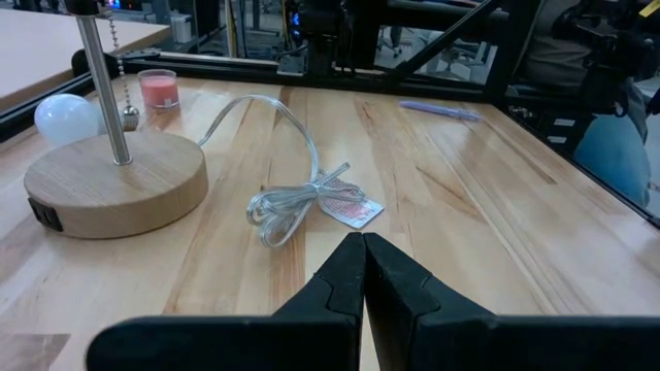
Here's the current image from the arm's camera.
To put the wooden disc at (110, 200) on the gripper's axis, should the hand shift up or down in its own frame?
It's down in the gripper's frame.
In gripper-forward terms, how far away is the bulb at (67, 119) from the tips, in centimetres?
That'd be 24.5 cm.
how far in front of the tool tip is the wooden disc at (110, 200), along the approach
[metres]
0.138 m from the fingertips.
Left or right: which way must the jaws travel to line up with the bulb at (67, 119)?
Left for the bulb at (67, 119).
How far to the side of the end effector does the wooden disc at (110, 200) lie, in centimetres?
Maybe 18.0 cm to the left.
